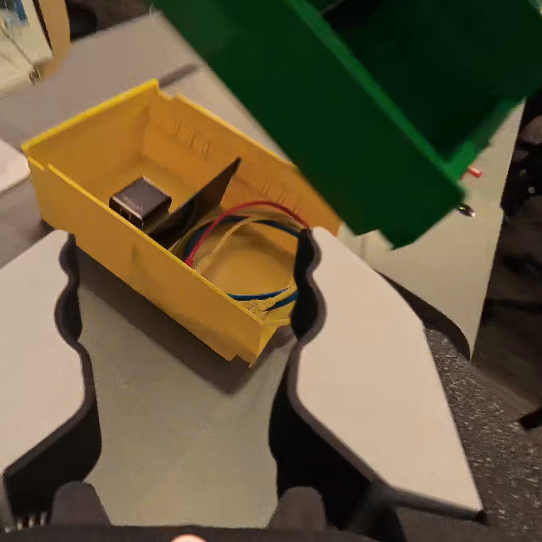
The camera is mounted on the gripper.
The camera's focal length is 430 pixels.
Camera distance of point (x=104, y=212) in millimetres? Return JSON.
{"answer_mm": 373}
Distance of point (x=231, y=509) from the lens in millimetres? Return JSON.
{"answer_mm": 365}
Give me the depth of point (x=262, y=509). In millimetres, please. Return JSON.
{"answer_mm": 375}
Depth reading at point (x=87, y=472) in millimetres? Return JSON.
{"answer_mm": 73}
Tell me how far into the scene point (x=463, y=436) sits, measured from the camera. In millimetres, please. Return JSON.
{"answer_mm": 76}
What is the depth value of point (x=518, y=437) in millimetres? Return JSON.
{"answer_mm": 77}
